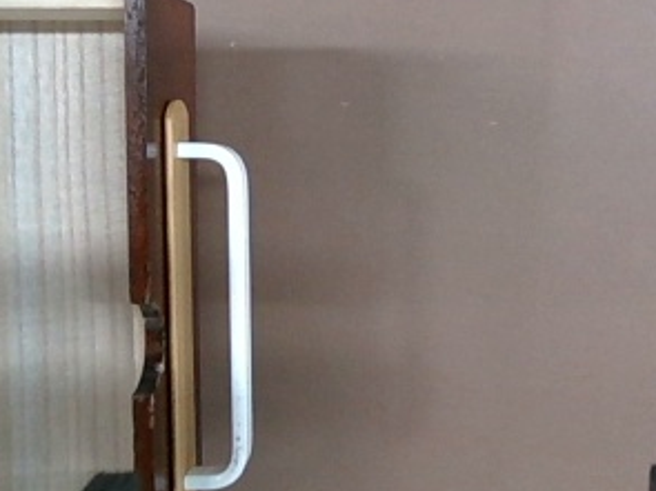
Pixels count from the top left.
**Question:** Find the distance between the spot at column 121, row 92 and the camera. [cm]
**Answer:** Around 43 cm.

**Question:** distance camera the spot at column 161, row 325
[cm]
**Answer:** Around 42 cm.

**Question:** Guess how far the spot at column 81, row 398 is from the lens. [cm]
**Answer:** Around 45 cm.

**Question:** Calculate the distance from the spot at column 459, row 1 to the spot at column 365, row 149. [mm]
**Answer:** Around 113 mm.

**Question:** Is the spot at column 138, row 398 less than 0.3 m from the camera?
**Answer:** No.

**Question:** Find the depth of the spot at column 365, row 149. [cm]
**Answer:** Around 56 cm.

